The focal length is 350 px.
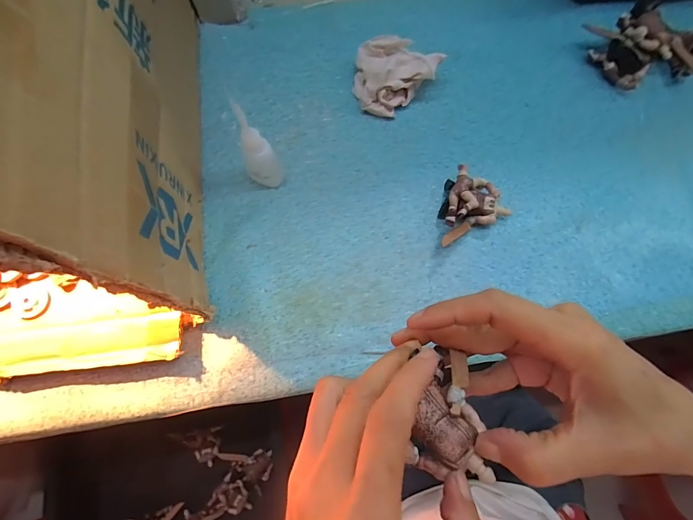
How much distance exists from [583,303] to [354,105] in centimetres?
28.3

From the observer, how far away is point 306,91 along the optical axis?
0.359 metres

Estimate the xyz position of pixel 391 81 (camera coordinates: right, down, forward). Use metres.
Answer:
(0.042, -0.168, 0.322)

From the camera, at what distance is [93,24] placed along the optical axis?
18.6 cm

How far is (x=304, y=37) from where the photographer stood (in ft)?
1.240

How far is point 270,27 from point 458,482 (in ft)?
1.461

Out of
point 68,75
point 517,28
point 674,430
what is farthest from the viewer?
point 517,28

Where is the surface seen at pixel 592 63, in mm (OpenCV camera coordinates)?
(259, -207, 356)

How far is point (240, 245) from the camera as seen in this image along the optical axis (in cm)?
31.3

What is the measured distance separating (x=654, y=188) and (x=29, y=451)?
884mm

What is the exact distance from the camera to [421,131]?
0.344 metres

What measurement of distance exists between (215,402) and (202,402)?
10mm

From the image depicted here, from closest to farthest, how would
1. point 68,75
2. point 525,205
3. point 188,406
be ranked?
point 68,75 → point 188,406 → point 525,205

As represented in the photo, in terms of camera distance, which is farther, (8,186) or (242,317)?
(242,317)

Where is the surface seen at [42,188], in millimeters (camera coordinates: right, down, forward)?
(-117, -27, 134)

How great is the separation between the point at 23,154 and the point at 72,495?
0.555m

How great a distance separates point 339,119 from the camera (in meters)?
0.350

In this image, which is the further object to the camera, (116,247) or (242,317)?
(242,317)

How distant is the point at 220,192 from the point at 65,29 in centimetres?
17.0

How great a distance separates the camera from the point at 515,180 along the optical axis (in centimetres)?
32.8

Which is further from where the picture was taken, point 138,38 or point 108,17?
point 138,38

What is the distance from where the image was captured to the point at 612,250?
11.88 inches

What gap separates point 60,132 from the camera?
150 mm
